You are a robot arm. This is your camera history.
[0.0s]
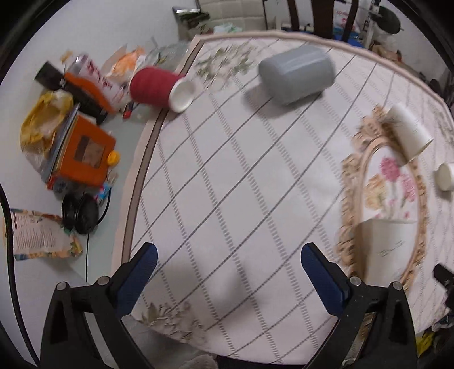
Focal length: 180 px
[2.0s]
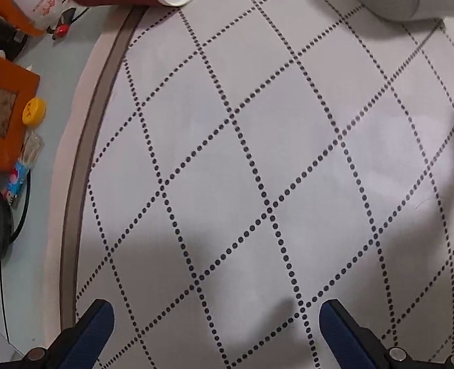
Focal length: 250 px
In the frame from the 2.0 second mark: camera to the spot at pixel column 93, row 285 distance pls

~157 mm.

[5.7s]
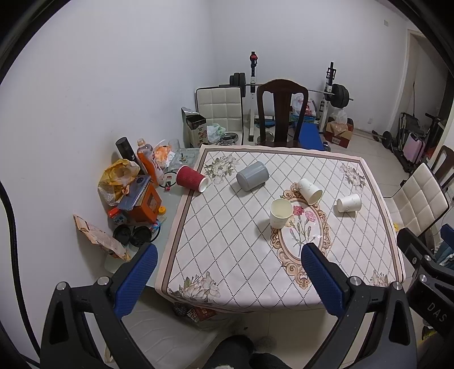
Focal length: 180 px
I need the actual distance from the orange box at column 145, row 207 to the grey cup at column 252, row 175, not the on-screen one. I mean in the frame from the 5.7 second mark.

~397 mm.

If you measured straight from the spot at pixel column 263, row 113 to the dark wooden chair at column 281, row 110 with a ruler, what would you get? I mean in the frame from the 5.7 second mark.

~151 mm.

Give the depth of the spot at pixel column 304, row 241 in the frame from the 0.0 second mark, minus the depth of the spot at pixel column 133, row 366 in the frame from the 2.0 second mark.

55 mm.

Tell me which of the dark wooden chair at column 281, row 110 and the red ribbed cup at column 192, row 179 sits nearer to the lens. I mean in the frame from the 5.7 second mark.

The red ribbed cup.

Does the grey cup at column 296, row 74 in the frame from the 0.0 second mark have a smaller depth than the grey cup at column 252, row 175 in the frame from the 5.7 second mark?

Yes.

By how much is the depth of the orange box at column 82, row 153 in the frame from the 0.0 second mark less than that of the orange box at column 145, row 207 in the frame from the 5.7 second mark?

313 mm.

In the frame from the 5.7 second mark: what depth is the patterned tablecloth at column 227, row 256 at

~514 mm.

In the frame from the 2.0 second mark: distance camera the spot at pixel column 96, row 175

~167 mm.

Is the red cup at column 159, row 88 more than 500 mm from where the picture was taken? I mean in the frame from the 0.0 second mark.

No.

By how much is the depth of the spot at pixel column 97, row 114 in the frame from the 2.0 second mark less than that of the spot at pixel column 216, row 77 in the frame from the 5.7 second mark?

1738 mm.

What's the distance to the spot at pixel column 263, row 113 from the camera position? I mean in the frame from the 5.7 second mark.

~1263 mm.

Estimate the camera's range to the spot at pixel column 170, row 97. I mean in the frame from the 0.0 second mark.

~236 mm.

